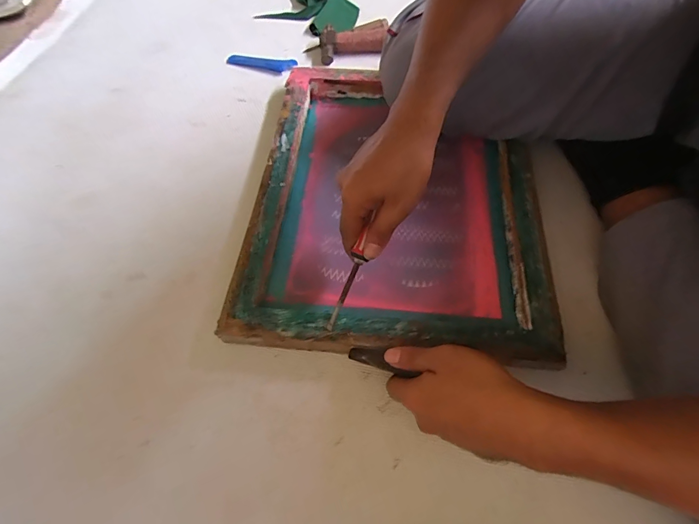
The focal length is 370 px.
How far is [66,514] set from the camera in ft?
1.097

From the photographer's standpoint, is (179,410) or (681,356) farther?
(179,410)

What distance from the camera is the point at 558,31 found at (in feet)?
1.263

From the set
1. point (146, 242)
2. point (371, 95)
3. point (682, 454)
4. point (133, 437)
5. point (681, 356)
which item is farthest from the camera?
point (371, 95)

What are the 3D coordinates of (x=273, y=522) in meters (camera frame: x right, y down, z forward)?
(-0.070, 0.239, 0.339)

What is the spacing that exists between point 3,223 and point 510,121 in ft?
2.220

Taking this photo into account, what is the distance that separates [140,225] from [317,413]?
35.2 centimetres

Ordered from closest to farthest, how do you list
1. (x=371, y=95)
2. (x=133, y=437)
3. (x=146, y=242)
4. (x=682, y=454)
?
(x=682, y=454) < (x=133, y=437) < (x=146, y=242) < (x=371, y=95)

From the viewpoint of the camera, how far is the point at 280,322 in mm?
392

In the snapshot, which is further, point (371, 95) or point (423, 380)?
point (371, 95)

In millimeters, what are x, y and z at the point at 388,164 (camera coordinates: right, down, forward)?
(36, -89, 337)

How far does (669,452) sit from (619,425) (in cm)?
2.8

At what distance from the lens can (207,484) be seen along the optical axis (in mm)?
352

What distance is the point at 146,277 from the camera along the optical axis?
0.465 meters

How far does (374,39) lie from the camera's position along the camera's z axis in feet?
2.151

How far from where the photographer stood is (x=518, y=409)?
26.3cm

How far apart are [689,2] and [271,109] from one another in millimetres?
511

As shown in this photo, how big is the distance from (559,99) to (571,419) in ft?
1.145

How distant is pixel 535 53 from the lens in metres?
0.395

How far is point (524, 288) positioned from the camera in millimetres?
411

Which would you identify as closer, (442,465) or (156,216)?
(442,465)

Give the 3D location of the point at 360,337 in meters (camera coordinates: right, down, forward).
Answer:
(0.011, 0.079, 0.384)

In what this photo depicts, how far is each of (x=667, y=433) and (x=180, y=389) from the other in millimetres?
415
